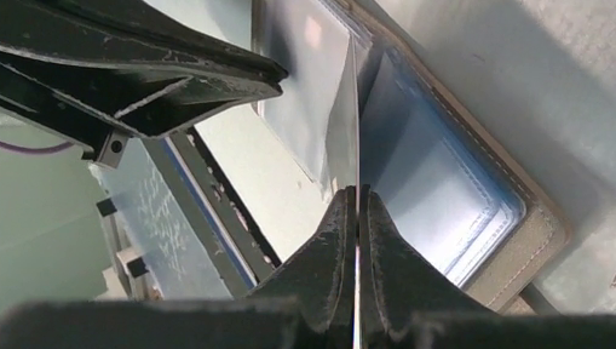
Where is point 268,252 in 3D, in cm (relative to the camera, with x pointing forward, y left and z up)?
(36.1, 2.6, -5.2)

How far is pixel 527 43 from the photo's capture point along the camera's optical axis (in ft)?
0.418

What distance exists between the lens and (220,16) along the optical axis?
10.92 inches

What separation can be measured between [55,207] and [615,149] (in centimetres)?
169.8

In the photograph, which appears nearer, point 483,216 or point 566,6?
point 566,6

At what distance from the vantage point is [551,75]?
125 mm

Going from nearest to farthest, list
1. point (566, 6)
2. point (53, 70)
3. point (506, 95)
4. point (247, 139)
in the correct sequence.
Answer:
point (566, 6) → point (506, 95) → point (53, 70) → point (247, 139)

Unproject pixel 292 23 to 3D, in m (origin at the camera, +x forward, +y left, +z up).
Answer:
(0.200, 0.006, 0.058)

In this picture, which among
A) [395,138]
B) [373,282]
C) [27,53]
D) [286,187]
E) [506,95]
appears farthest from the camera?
[286,187]

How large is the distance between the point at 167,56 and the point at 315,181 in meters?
0.088

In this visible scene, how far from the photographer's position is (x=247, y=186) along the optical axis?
34.6 centimetres

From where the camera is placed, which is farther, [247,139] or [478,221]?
[247,139]

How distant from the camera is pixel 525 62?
130 mm

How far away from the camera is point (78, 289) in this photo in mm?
1870

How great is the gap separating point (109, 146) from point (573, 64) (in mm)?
207

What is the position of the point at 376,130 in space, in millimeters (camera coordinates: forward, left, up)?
(179, -24, 15)

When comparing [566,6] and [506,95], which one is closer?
[566,6]

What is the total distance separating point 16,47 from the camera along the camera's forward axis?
196mm

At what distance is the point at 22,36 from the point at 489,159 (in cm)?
17.0

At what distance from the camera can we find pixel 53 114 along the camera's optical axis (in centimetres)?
24.1

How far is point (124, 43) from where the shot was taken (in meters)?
0.207

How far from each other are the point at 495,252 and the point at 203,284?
438mm

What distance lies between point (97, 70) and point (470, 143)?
0.547ft
